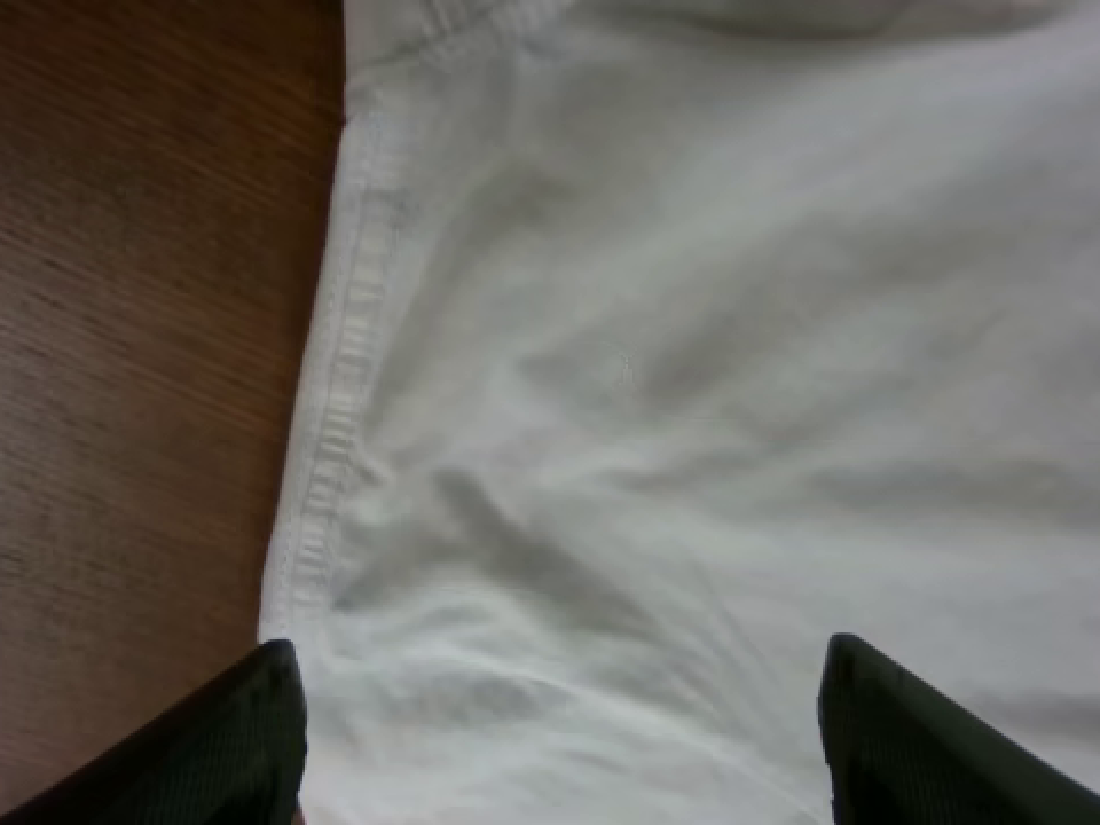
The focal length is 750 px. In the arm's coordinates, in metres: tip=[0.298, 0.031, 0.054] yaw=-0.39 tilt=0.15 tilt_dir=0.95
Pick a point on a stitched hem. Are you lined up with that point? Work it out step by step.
Stitched hem: at (349, 344)
Going straight down, the gripper lands at: (553, 483)
Offset right in the image ≈ -0.039 m
Offset up in the image ≈ 0.030 m
Image right, in the arm's axes = (cos(yaw), sin(yaw)) = (cos(-0.39), sin(-0.39)) = (0.925, -0.380)
Image up, in the arm's axes = (-sin(yaw), cos(yaw)) = (0.380, 0.925)
Move = offset right × image right + offset up × image up = -0.039 × (0.925, -0.380) + 0.030 × (0.380, 0.925) = (-0.025, 0.043) m
Goal = tip + move = (0.298, 0.031) + (-0.025, 0.043) = (0.273, 0.074) m
Length of the move = √((-0.025)² + 0.043²) = 0.050 m
Lined up (within 0.02 m)? 0.050 ≥ 0.02, so no
